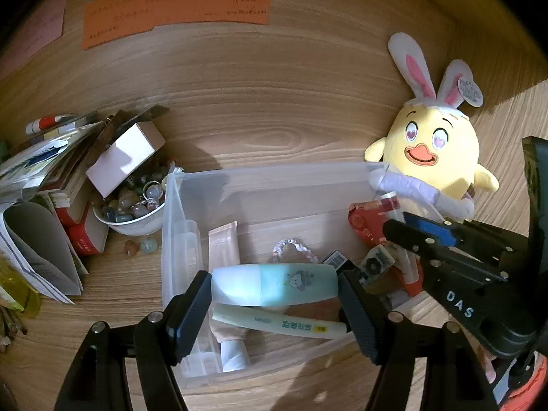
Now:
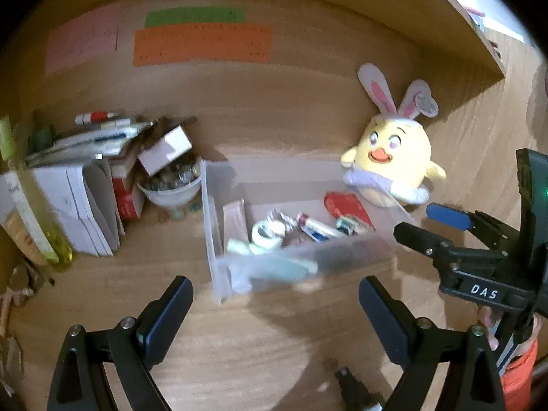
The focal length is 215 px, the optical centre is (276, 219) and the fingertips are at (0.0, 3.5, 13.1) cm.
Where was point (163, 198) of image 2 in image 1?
[125, 227]
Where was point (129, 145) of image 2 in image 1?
[65, 163]
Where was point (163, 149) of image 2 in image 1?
[116, 160]
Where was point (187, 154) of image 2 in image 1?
[155, 160]
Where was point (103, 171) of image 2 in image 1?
[42, 204]
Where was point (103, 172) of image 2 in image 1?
[40, 204]
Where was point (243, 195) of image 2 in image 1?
[238, 211]
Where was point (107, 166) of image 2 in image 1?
[45, 195]
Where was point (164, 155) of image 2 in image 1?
[118, 168]
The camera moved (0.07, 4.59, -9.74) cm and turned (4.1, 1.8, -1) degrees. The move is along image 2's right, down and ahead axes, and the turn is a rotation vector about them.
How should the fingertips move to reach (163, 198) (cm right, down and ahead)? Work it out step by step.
In image 1: (125, 227)
Lens distortion: too large to triangulate
Estimated depth ≈ 26.0 cm
Right of the camera ≈ -15.2 cm
Down from the camera ≈ -2.8 cm
Offset = (right, down, depth) - fingertips = (-15.2, -2.8, 26.0) - (0.0, 3.5, 13.1) = (-15.2, -6.3, 12.9) cm
Between the fingers? no
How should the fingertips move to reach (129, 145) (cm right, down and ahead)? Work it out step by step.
In image 1: (65, 163)
Lens distortion: too large to triangulate
Estimated depth ≈ 21.3 cm
Right of the camera ≈ -18.5 cm
Down from the camera ≈ -9.3 cm
Offset = (right, down, depth) - fingertips = (-18.5, -9.3, 21.3) - (0.0, 3.5, 13.1) = (-18.5, -12.8, 8.2) cm
Between the fingers? no
